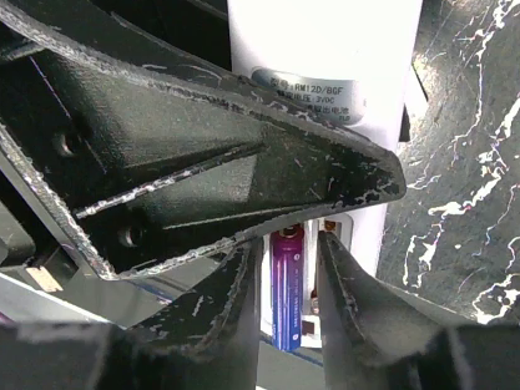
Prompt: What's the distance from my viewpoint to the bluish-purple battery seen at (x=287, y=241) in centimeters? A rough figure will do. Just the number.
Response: 15

